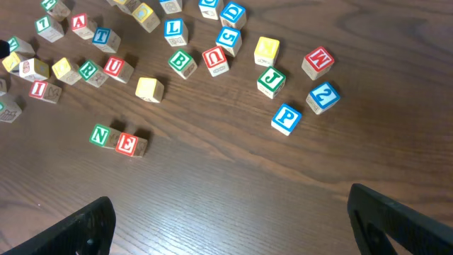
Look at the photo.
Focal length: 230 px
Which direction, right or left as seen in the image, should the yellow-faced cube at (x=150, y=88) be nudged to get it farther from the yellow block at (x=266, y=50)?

left

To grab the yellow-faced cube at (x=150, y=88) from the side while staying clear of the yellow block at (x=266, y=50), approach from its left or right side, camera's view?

left

